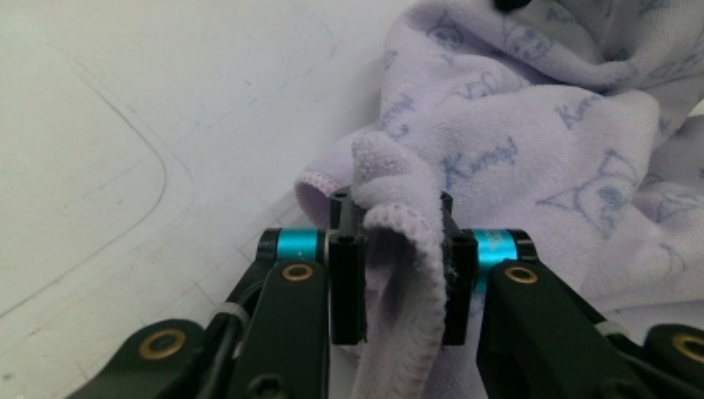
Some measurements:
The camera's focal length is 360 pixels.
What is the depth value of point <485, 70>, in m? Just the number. 0.15
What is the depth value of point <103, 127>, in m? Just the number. 0.16
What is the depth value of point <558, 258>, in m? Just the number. 0.10
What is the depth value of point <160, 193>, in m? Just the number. 0.15
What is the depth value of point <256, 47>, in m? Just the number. 0.21
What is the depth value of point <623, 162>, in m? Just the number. 0.12
